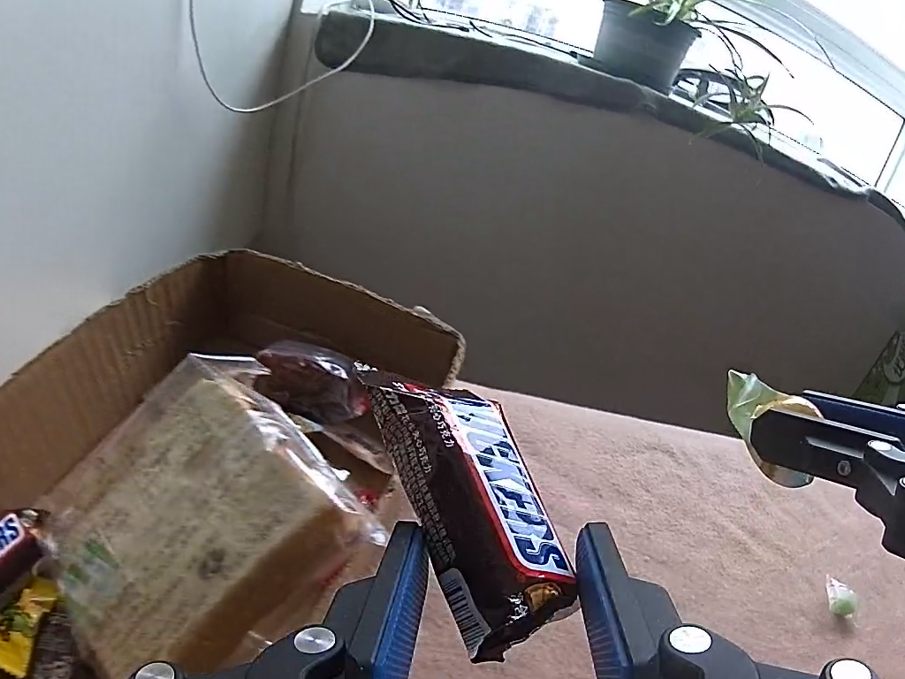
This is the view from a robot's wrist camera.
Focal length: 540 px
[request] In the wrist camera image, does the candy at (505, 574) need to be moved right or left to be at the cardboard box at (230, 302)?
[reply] left
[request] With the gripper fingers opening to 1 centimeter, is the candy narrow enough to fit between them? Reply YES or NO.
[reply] NO
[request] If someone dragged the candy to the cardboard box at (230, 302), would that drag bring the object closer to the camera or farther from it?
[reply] farther
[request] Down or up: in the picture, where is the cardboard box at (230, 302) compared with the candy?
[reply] up
